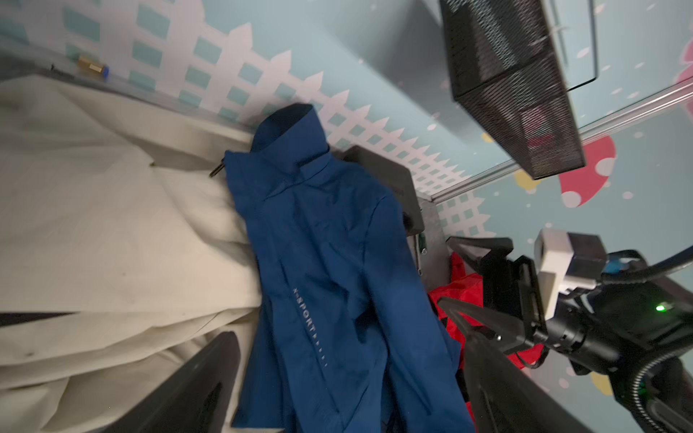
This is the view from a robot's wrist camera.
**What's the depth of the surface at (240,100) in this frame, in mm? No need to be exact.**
420 millimeters, roughly.

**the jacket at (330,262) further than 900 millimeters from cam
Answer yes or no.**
No.

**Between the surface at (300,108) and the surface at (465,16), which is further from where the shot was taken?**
The surface at (300,108), by depth.

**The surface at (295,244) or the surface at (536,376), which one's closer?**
The surface at (295,244) is nearer.

